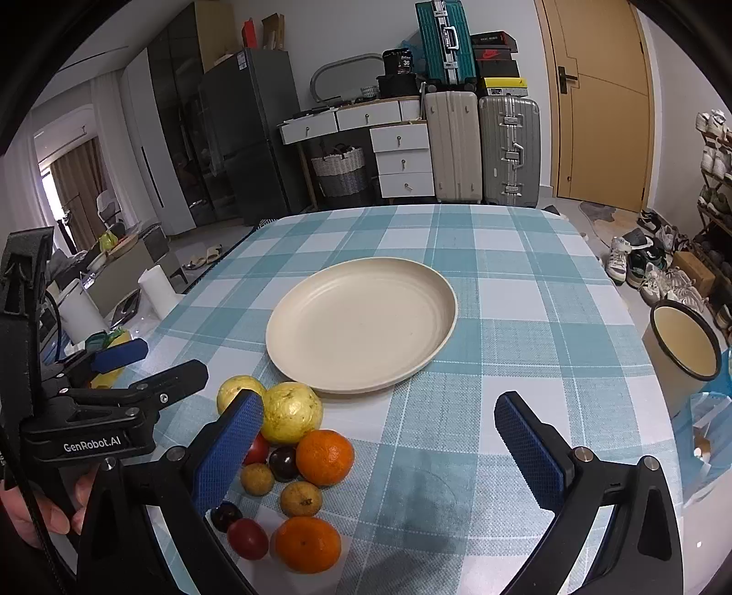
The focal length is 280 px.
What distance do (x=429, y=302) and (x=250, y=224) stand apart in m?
2.250

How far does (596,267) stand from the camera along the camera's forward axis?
312mm

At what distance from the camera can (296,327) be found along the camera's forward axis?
1.011ft

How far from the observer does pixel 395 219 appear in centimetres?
51.1

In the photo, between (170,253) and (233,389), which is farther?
(170,253)

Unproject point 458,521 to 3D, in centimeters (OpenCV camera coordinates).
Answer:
(5.2, 13.3, 14.3)

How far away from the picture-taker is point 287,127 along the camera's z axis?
1.468 m

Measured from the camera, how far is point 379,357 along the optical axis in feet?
0.852

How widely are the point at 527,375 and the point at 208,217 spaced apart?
2944mm

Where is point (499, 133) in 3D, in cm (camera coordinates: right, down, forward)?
(65.7, -99.9, 118.9)

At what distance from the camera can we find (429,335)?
0.268 m

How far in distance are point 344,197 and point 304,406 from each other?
179.2cm

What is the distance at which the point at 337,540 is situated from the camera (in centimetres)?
12.9

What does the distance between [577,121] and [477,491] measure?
90.75 inches

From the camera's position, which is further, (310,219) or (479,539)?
(310,219)

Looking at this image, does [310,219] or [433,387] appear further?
[310,219]

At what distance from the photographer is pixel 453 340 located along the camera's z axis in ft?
0.864
